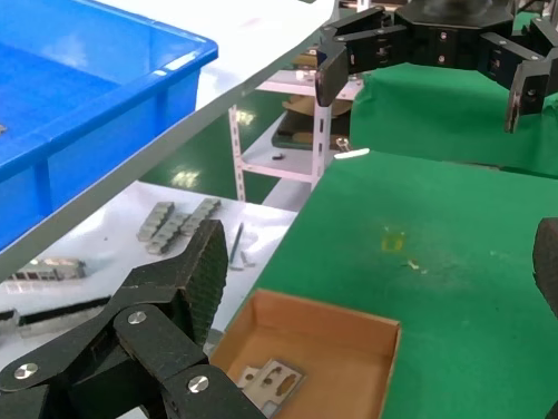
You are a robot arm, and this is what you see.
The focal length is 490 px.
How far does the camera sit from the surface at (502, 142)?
Depth: 1.352 m.
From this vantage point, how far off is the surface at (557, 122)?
About 1.266 m.
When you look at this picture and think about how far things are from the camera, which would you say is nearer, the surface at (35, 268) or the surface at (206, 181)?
The surface at (35, 268) is nearer.
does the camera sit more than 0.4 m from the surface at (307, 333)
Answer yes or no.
yes
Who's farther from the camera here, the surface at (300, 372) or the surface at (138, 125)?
Probably the surface at (300, 372).
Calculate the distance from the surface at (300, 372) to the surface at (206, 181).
roughly 1.845 m
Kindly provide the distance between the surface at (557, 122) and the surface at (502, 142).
Somewhere around 0.157 m.
